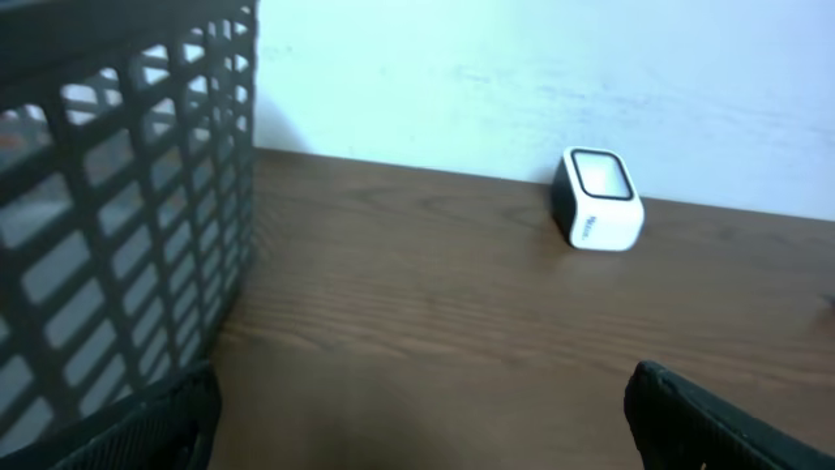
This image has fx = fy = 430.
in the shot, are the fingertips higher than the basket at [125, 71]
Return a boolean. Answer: False
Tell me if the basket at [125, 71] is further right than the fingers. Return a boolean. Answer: False
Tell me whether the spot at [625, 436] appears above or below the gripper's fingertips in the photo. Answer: Below
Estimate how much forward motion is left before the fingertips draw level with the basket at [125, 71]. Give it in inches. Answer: Around 3.8 in
